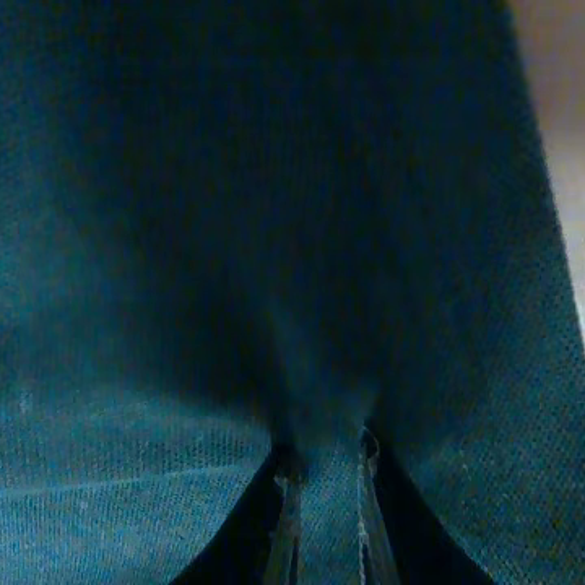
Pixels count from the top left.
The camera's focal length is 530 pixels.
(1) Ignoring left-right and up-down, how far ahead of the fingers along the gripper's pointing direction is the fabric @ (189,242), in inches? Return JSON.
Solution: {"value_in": 0.4}
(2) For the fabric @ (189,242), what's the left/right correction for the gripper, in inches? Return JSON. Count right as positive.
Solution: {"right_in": -0.9}
